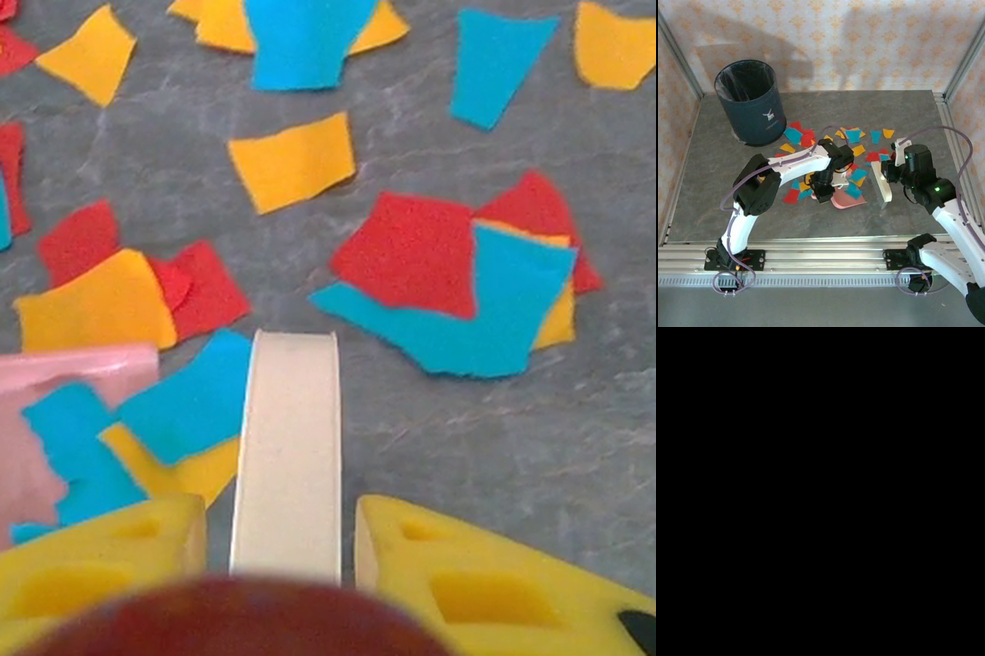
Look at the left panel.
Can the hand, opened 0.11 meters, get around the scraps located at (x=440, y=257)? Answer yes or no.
yes
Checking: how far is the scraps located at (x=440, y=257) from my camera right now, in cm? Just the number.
30.7
